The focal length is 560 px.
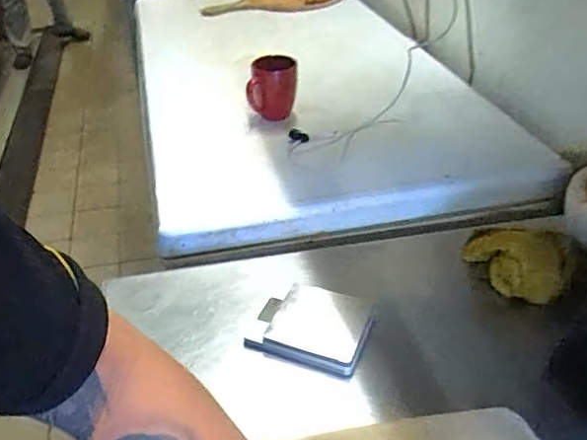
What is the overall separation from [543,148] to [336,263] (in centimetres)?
43.8

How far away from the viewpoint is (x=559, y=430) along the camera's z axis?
1.809 ft

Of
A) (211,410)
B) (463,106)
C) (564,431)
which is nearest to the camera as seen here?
(211,410)

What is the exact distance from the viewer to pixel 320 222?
856mm

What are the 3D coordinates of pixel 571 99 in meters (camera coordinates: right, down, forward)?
(0.602, -0.262, 1.322)

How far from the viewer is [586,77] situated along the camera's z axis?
1255 mm

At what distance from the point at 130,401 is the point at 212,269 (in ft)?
1.370

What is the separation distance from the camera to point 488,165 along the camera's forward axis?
93.8 centimetres

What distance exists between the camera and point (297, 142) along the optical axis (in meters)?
0.974

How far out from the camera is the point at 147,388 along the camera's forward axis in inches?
13.01

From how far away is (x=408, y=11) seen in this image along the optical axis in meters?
1.520

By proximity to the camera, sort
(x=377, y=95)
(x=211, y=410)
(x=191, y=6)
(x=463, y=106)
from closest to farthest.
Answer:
(x=211, y=410)
(x=463, y=106)
(x=377, y=95)
(x=191, y=6)

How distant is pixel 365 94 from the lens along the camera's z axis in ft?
4.568

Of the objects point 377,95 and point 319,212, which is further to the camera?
point 377,95

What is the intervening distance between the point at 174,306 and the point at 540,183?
1.916 feet

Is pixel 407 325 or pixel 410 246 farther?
pixel 410 246

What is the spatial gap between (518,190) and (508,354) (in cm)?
35.6

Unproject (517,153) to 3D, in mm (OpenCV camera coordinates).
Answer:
(352, -104, 948)

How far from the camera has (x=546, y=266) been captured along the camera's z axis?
25.79 inches

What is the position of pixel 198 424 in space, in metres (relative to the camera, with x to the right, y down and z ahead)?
(-0.058, 0.125, 0.336)

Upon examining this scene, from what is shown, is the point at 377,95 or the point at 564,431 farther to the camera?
the point at 377,95

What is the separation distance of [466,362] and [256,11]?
128.2 cm

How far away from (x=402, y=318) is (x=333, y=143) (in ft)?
1.223
